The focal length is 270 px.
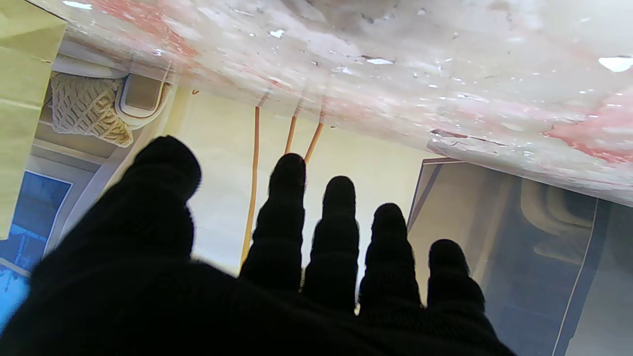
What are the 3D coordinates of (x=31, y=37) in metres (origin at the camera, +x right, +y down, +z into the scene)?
(-0.302, -0.143, 0.276)

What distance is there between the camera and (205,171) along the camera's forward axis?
2.171 feet

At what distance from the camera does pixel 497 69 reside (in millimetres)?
140

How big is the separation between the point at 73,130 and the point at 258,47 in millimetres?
661

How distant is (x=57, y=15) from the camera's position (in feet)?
0.952

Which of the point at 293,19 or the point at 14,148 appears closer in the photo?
the point at 293,19

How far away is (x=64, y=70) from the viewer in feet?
1.999

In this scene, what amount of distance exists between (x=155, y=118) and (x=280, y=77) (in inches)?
21.07

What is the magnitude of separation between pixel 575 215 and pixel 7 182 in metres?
0.856

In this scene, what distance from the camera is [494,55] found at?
5.05 inches

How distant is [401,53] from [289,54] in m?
0.097

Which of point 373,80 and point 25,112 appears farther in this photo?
point 25,112

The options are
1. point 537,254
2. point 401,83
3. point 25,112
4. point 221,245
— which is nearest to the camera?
point 401,83

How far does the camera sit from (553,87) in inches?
5.55

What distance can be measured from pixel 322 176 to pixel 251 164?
0.177 m

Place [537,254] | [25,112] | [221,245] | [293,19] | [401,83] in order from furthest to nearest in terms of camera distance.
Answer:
[221,245] → [537,254] → [25,112] → [401,83] → [293,19]

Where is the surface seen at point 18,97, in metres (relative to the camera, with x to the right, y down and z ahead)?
(-0.326, -0.083, 0.286)

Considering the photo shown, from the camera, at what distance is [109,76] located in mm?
665

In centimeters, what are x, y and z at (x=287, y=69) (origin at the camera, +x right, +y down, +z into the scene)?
(-3.1, -10.2, 26.3)

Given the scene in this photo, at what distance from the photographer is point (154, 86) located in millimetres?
678

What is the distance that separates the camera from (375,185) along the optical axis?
23.28 inches

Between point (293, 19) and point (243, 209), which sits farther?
point (243, 209)

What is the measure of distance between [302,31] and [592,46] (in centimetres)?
13.7
